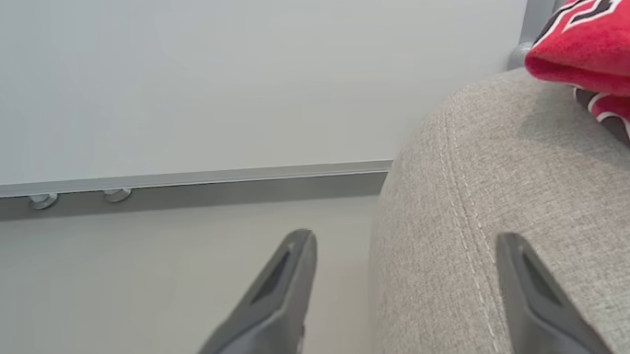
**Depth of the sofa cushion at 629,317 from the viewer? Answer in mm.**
The sofa cushion at 629,317 sits about 118mm away.

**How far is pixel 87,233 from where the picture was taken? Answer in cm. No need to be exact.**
Close to 67cm.

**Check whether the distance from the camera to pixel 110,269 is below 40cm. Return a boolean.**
false

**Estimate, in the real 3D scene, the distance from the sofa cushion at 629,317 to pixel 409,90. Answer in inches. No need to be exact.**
I get 18in.

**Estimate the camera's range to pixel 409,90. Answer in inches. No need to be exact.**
I'd estimate 21in.

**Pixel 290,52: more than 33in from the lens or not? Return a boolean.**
false

